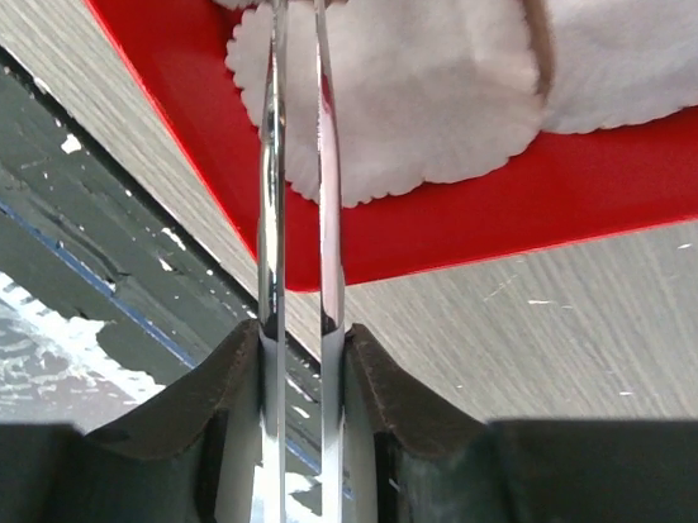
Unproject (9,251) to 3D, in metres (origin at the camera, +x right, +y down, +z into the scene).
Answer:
(-0.168, -0.005, 0.259)

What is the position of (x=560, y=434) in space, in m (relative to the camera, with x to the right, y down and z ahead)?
(0.013, 0.011, 0.035)

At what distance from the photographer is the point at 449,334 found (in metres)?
0.264

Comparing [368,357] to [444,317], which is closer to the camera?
[368,357]

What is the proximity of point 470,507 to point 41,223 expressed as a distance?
10.06 inches

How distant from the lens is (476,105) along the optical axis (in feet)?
0.532

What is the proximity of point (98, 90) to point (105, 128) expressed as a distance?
0.016m

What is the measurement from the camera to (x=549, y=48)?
0.484ft

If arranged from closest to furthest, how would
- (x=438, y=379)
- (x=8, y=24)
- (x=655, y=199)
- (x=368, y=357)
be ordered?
(x=368, y=357) < (x=655, y=199) < (x=8, y=24) < (x=438, y=379)

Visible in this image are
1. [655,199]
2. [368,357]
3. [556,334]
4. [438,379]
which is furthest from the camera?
[438,379]

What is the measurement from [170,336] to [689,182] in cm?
24.5

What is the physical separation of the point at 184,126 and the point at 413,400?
8.9 cm

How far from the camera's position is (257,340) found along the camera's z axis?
0.416 ft

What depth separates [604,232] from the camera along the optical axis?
13.6cm

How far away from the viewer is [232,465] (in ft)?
0.293

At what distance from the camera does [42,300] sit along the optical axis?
282 millimetres

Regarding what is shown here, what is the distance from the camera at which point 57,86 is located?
0.649 feet

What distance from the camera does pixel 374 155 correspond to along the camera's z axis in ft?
0.603

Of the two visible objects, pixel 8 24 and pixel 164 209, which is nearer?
pixel 8 24

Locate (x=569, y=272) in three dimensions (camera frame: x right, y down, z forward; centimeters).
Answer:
(8.9, 0.5, 22.8)

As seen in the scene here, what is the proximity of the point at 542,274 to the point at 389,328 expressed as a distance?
0.247 ft

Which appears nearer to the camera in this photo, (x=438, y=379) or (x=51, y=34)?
(x=51, y=34)

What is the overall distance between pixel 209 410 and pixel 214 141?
0.091m
